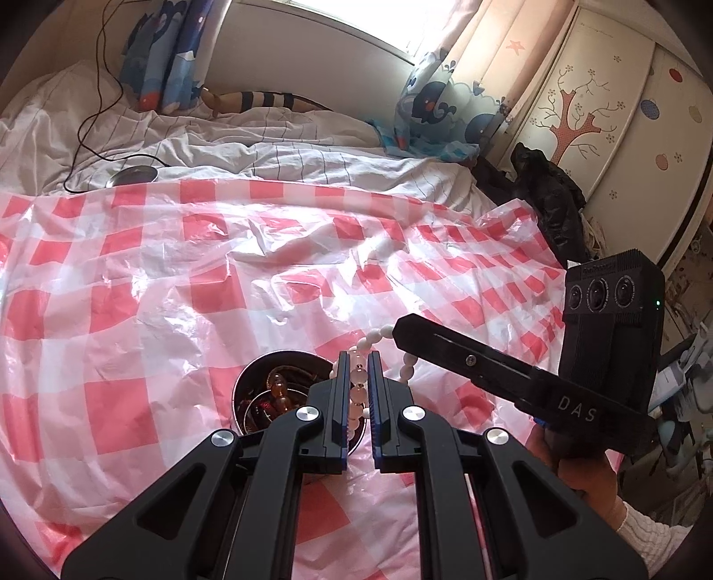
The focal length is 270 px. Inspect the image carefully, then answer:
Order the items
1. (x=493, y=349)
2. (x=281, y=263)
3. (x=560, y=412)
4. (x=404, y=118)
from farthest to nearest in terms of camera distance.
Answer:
(x=404, y=118)
(x=281, y=263)
(x=493, y=349)
(x=560, y=412)

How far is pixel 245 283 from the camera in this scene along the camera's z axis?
0.275 meters

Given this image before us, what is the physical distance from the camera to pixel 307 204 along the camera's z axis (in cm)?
44.2

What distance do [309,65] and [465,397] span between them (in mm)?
1039

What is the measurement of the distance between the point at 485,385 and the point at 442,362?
0.97 inches

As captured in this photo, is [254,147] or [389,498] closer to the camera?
[389,498]

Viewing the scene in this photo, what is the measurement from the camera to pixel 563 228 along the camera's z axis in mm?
726

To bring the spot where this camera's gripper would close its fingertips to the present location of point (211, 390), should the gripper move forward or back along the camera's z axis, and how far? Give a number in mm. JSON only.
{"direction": "forward", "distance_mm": 60}

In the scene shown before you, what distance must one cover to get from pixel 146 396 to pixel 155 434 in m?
0.030

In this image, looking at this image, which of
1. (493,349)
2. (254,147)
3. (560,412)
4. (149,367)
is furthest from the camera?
(254,147)

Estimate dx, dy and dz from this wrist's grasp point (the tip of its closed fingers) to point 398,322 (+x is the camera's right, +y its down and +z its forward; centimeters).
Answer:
(2.2, -1.9, 0.4)

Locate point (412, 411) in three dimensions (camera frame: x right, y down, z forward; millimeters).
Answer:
(19, 38, 80)

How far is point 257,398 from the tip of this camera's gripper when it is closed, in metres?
0.093

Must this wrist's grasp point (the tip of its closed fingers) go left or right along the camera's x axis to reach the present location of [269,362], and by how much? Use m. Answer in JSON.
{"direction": "left", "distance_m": 0.065}

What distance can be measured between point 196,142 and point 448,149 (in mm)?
929

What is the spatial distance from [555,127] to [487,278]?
4.933ft

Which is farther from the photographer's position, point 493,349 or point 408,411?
point 493,349

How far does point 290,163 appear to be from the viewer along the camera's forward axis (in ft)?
1.806

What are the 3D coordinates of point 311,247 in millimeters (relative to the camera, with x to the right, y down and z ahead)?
(-59, -59, 372)

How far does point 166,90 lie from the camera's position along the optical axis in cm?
41.6

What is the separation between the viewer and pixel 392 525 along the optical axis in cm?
15.8

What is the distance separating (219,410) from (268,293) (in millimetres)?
140

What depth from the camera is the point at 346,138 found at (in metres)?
0.785

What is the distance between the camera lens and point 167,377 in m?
0.171

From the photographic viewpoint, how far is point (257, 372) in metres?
0.190

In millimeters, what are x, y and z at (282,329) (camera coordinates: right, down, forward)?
(-72, 39, 269)

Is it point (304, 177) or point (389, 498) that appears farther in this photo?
point (304, 177)
